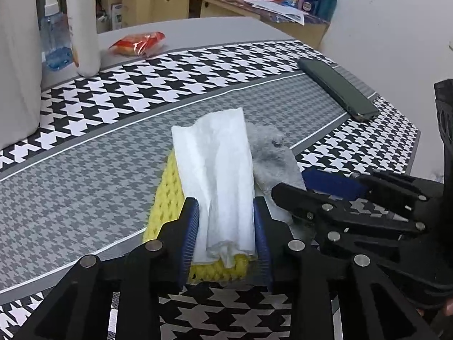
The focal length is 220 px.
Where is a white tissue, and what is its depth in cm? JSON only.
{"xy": [211, 149], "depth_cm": 13.9}
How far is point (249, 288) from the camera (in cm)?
12.2
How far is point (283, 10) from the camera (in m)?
0.75
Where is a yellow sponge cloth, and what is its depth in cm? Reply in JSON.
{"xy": [169, 198], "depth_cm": 13.1}
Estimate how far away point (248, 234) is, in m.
0.10
